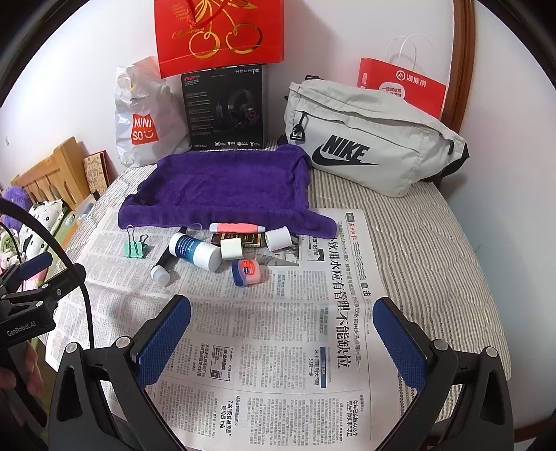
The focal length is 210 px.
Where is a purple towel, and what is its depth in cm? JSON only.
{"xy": [253, 187], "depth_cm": 41.2}
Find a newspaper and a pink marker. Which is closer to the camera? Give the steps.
Newspaper: at (284, 360), depth ≈ 20.6 cm
Pink marker: at (217, 227), depth ≈ 32.6 cm
Comparison: 20.6 < 32.6
Closer: newspaper
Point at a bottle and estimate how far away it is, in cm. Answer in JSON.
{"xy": [205, 256], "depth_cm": 26.4}
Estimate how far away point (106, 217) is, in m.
0.355
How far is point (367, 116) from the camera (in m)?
0.352
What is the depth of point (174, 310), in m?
0.088
